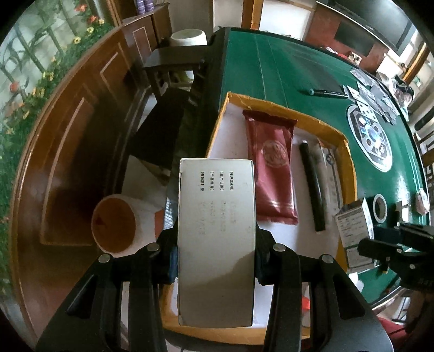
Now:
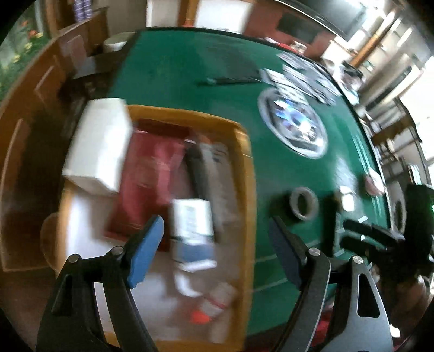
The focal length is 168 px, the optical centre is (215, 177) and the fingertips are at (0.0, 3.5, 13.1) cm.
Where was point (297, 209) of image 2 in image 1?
[375, 213]
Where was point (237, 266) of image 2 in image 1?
[339, 254]
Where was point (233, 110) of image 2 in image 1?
[331, 121]
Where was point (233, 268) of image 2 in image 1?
[337, 255]
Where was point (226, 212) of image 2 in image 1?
[336, 206]
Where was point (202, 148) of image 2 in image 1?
[320, 151]
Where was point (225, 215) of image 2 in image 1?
[336, 209]
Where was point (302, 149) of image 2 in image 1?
[376, 163]
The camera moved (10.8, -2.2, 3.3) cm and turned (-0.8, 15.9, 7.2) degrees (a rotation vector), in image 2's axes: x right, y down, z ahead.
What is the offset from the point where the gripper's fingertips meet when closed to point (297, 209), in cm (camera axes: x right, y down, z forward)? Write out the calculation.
In image 1: (375, 213)
Lens distortion: too large to triangulate
Depth ≈ 24.9 cm
Right of the camera ≈ 13.6 cm
Down from the camera ≈ 5.4 cm
From the fingertips = (right, down, depth) - fingertips = (13.6, 5.4, 24.9) - (0.0, 3.5, 13.1) = (13.6, 1.9, 11.8) cm
If I closed now, would that point be between the fingertips? no
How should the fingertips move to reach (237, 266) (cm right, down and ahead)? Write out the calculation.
In image 1: (339, 254)
Lens distortion: too large to triangulate
Depth ≈ 19.8 cm
Right of the camera ≈ 2.9 cm
Down from the camera ≈ 11.8 cm
From the fingertips = (right, down, depth) - fingertips = (2.9, 11.8, 19.8) - (0.0, 3.5, 13.1) = (2.9, 8.3, 6.7) cm
If I closed now, would that point be between the fingertips? no
